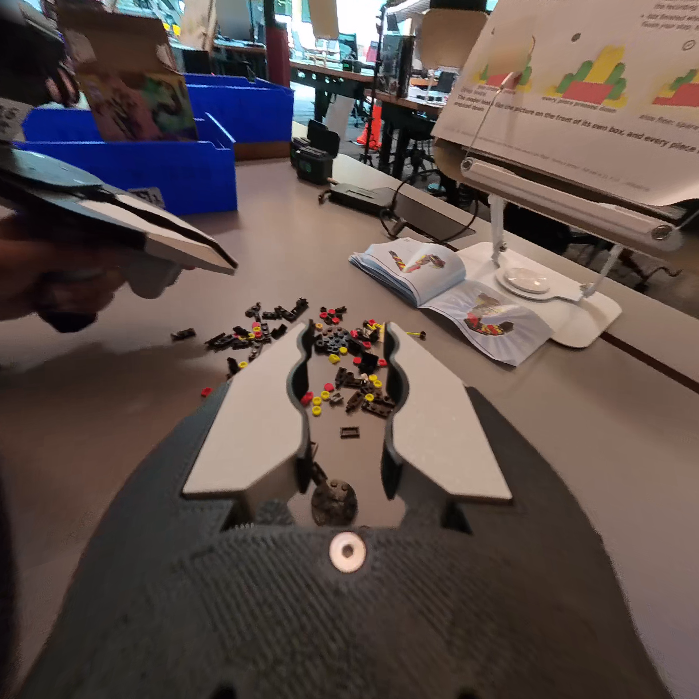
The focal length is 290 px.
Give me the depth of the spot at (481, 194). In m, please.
About 2.375 m.
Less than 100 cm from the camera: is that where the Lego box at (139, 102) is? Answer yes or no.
Yes.
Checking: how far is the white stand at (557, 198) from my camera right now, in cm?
About 27.8 cm.
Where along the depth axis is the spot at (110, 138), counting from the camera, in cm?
About 45.8 cm.
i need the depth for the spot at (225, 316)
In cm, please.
About 32.7 cm.
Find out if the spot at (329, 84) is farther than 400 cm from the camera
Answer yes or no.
No.
